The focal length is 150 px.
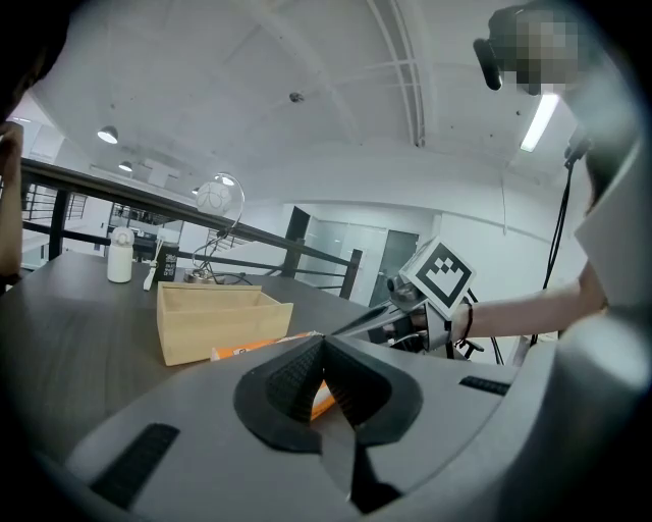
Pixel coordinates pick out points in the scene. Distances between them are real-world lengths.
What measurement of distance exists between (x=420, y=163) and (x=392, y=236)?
209.7cm

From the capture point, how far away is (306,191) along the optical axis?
3243 millimetres

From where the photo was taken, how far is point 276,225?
425.1 cm

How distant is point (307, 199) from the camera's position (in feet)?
10.546

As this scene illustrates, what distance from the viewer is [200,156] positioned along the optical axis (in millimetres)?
3333

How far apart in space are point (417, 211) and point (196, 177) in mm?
6856

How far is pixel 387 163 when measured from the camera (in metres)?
2.425

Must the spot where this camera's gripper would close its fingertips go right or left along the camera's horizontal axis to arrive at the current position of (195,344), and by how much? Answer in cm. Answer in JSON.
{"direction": "left", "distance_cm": 17.9}

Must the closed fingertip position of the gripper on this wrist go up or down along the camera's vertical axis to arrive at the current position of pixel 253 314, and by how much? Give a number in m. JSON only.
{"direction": "down", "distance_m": 0.034}

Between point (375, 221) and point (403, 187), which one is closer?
point (403, 187)

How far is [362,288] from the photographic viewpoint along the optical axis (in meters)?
4.219

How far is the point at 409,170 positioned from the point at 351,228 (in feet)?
8.294

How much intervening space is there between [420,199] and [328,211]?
3102mm

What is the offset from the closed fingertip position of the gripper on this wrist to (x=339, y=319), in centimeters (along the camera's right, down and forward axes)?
(4.9, 15.2, 41.0)

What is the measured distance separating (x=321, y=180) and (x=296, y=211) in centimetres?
162.4

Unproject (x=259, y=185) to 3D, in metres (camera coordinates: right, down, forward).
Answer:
(-1.885, -2.241, 4.062)

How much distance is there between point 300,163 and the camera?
132.59 inches

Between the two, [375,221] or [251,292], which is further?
[375,221]

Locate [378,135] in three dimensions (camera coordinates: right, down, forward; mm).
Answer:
(1070, -2465, 2415)

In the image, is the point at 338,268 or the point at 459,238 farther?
the point at 338,268

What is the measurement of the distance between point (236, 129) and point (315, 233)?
3758 mm

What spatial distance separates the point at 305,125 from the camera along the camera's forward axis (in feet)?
8.430

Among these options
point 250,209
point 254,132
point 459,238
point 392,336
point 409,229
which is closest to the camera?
point 392,336

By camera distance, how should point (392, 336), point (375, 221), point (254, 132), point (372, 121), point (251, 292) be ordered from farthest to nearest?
point (375, 221)
point (254, 132)
point (372, 121)
point (251, 292)
point (392, 336)

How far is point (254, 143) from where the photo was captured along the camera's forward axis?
3.096 m

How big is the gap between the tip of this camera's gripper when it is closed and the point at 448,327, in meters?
0.119

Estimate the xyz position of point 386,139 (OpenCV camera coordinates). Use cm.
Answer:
(124.8, -242.2, 245.3)
